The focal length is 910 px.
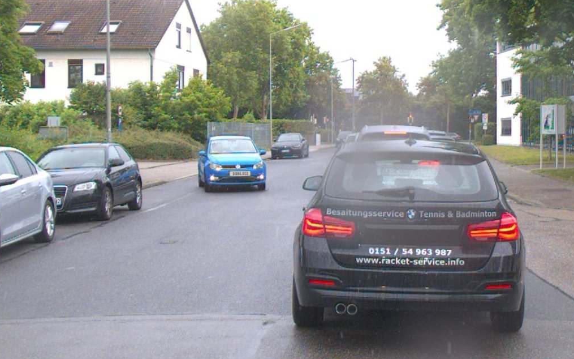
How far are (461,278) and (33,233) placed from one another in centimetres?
828

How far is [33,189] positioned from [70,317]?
5579 mm

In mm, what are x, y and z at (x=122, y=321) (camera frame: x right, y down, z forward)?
(-1339, 1100, 7672)

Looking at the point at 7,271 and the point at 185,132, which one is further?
the point at 185,132

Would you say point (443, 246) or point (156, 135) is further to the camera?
point (156, 135)

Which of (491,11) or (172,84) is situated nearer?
(491,11)

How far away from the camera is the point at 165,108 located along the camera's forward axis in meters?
52.4

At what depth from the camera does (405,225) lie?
20.4 ft

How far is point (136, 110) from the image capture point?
52329 millimetres

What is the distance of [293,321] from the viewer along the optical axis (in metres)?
6.20

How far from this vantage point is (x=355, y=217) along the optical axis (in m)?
6.24

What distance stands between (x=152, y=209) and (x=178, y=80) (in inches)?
1378

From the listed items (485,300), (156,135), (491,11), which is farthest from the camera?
(156,135)

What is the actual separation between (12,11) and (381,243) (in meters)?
24.5

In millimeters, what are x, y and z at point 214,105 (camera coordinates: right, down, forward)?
(-4190, -4102, 53536)

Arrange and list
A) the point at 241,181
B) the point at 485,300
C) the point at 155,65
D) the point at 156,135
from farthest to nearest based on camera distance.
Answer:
the point at 155,65 > the point at 156,135 > the point at 241,181 > the point at 485,300

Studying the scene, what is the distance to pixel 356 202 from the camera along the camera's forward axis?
6.24 m

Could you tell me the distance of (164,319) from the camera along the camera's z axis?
7.71 m

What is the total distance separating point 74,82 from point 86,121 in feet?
38.6

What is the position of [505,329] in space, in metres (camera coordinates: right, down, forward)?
(1.49, 0.98, 6.20)

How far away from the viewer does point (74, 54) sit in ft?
190

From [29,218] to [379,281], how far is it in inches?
303

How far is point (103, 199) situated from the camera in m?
17.0
